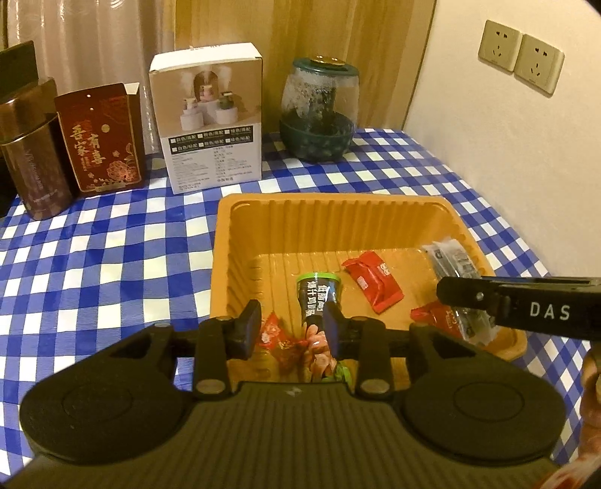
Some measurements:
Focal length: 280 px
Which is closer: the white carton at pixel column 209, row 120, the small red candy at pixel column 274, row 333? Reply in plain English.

The small red candy is the nearer one.

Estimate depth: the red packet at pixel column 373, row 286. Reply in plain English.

I'd estimate 27.3 centimeters.

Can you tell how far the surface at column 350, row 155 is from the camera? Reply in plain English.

Around 48.7 centimeters.

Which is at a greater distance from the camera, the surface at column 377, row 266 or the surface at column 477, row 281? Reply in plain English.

The surface at column 377, row 266, I'd say.

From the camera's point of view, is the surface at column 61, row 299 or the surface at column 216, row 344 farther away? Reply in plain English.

I'd go with the surface at column 61, row 299.

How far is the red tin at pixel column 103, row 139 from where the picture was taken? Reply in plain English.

29.4 centimeters or so.

